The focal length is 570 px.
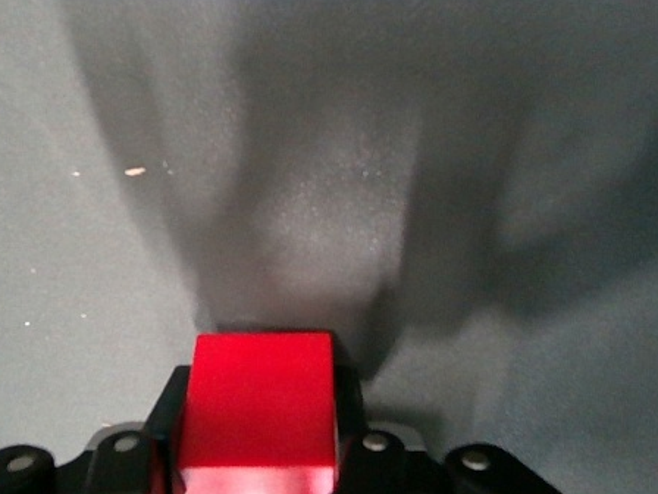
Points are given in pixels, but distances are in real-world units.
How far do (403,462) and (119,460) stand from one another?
56 millimetres

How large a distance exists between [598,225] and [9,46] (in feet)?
0.405

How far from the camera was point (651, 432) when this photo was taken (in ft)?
0.517

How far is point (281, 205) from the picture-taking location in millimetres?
124

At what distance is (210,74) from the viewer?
10.5cm

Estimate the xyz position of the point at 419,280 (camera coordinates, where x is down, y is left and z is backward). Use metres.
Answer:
(0.007, -0.021, -0.134)

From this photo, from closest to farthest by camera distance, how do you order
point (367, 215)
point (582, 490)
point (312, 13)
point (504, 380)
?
point (312, 13), point (367, 215), point (504, 380), point (582, 490)

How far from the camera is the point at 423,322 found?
5.61 inches

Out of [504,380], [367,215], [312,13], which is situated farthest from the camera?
[504,380]

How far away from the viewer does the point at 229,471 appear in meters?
0.120

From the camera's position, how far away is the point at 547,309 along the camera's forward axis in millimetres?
134

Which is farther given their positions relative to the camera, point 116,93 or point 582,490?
point 582,490

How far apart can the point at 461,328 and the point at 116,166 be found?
0.090 meters

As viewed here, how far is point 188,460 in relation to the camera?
12.1cm

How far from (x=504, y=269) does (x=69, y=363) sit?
0.439 ft

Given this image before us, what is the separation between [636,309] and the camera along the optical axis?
130mm

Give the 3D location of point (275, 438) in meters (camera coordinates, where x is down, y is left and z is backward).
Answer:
(0.041, 0.012, -0.124)

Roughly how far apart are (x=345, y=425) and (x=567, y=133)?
7.7 centimetres

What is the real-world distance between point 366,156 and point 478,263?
36mm

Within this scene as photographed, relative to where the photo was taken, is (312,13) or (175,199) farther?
(175,199)

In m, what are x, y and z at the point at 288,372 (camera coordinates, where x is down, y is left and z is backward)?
(0.029, 0.010, -0.135)

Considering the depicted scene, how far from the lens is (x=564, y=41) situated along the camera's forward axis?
94mm
